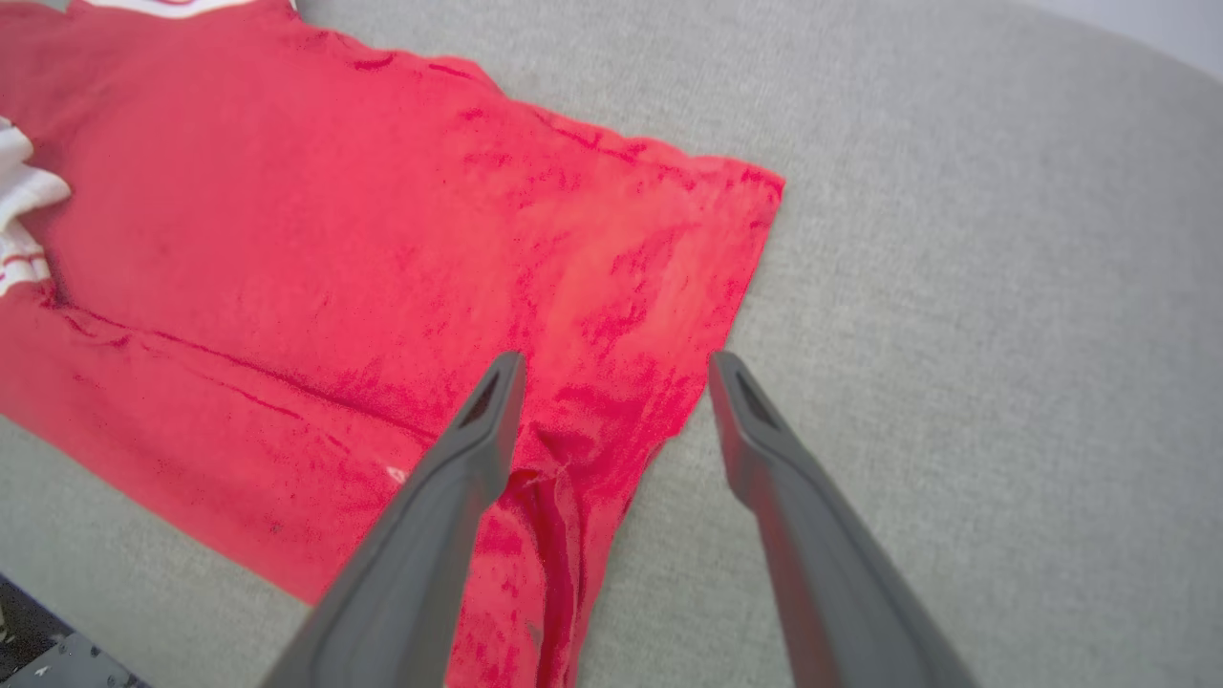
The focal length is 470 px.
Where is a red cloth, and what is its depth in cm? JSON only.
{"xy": [341, 225], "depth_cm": 20.7}
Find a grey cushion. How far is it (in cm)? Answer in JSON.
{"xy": [978, 335], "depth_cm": 18.7}
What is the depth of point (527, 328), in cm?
18.7
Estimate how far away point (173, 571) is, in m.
0.18
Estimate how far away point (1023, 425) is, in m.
0.18
